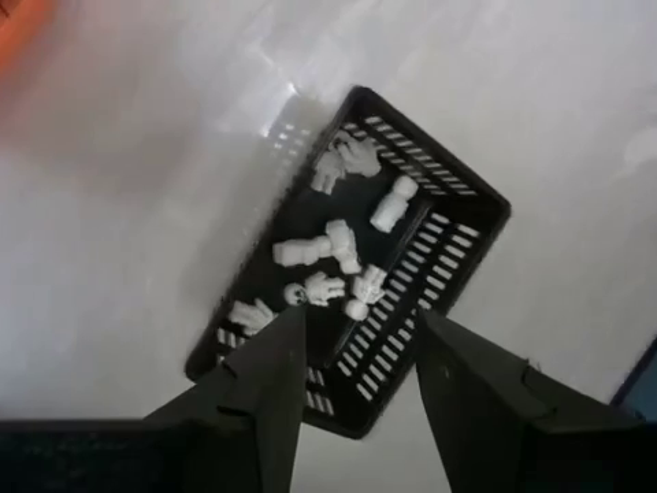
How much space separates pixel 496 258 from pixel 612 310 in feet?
0.454

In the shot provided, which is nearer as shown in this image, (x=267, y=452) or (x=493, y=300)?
(x=267, y=452)

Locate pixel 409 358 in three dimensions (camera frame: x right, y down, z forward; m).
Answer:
(0.044, 0.061, 0.243)

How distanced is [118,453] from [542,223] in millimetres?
334

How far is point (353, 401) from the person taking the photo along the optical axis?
257mm

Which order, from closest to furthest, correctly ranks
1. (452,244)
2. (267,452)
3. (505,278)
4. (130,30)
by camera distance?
(267,452) < (130,30) < (452,244) < (505,278)

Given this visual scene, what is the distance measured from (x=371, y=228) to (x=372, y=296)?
0.042m

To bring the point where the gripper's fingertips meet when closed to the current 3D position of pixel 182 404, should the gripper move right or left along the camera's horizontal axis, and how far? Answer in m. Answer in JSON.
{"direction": "left", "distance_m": 0.029}

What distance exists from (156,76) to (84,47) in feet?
0.108

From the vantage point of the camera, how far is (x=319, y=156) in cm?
20.0

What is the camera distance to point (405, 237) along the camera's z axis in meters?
0.280

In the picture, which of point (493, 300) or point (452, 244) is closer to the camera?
point (452, 244)

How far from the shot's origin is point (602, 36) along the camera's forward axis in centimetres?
29.4

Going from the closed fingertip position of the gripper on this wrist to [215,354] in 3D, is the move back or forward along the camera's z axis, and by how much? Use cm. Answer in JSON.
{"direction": "forward", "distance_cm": 11.4}

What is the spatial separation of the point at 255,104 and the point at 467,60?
13.1 centimetres

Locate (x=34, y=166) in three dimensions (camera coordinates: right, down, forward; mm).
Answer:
(-140, -38, 208)

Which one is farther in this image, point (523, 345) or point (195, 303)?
point (523, 345)

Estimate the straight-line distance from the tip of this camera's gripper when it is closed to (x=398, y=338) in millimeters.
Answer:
152

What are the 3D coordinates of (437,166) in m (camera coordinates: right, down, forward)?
(0.056, -0.041, 0.230)

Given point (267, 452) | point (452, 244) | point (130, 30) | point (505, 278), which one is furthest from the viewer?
point (505, 278)

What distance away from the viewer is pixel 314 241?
0.250 m

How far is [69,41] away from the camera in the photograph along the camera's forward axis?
199 mm

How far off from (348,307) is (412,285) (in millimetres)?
41

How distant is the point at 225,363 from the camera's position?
0.075 metres

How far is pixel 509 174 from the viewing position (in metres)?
0.299

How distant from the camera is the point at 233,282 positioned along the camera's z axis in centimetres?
24.0

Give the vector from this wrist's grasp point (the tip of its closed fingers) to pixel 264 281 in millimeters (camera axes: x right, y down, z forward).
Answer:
(-45, 0, 146)
